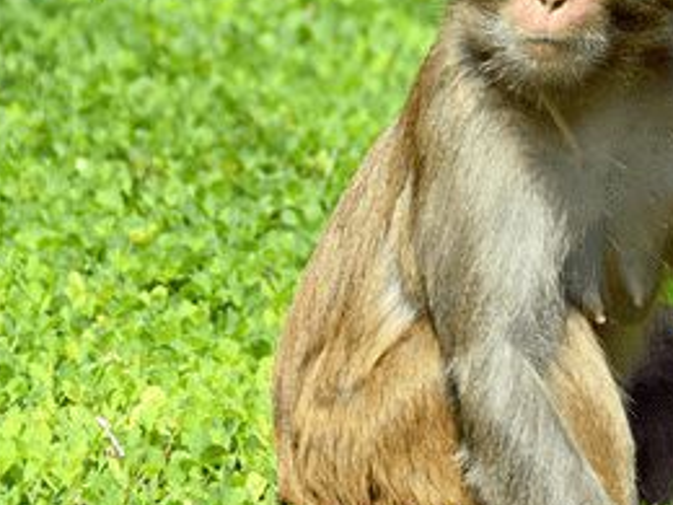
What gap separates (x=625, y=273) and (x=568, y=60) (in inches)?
25.7

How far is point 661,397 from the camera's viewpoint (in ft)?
20.4

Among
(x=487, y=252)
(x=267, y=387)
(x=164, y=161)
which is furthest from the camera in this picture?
(x=164, y=161)

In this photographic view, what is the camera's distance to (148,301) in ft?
23.9

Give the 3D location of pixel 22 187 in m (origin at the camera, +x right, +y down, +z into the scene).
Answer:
(-1.02, -0.21, 7.85)

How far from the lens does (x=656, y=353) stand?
628cm

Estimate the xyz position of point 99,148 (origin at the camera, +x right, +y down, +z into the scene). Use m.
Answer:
(-0.81, -0.35, 8.27)

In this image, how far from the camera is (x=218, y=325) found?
289 inches

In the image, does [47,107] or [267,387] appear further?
[47,107]

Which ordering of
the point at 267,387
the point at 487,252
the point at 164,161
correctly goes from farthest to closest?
the point at 164,161, the point at 267,387, the point at 487,252

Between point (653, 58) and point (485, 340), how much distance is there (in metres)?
0.83

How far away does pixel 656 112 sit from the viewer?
19.0ft

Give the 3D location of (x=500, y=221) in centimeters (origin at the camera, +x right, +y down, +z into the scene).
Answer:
(38, -7, 561)

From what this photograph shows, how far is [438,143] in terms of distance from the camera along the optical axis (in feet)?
18.8

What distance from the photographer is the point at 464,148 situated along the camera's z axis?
18.7 feet

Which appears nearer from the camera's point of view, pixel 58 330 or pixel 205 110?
pixel 58 330

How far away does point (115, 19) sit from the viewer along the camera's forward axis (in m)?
9.46

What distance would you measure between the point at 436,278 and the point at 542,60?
0.57 m

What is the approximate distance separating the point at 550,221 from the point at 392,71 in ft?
12.3

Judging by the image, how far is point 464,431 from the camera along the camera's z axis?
5597 mm

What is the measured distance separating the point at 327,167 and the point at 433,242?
9.03ft

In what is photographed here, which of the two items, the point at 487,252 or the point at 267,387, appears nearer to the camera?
the point at 487,252

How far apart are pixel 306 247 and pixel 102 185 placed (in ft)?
2.40
